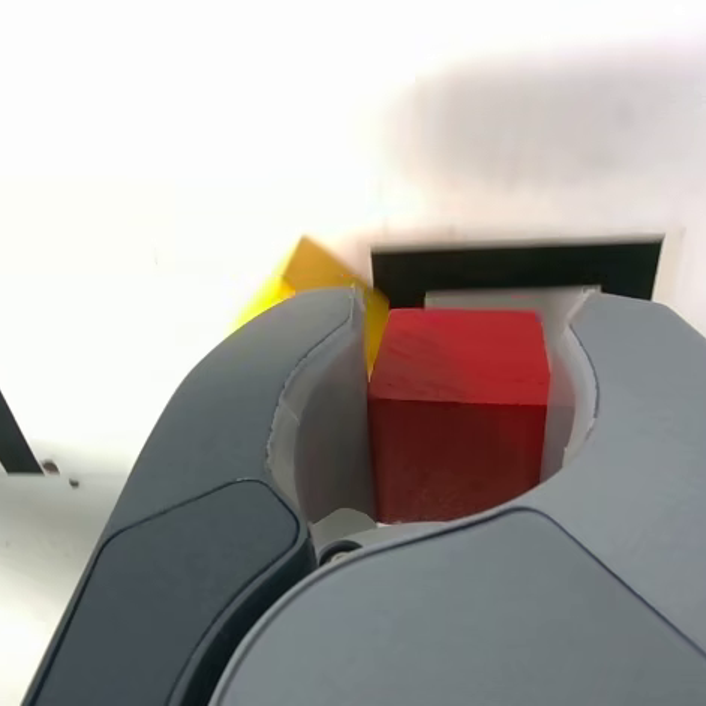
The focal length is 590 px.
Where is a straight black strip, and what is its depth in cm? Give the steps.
Pixel: (615, 267)
Edge pixels: (374, 278), (655, 268)
Span in pixels = √((655 - 374)² + (278 - 268)²) = 281 px
Real span ≈ 9.7 cm
Depth = focal length × real span / span in pixels = 590 × 9.7 / 281 = 20.4 cm
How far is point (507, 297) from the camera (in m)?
0.211
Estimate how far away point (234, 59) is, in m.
0.178
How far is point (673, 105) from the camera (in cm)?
17.2
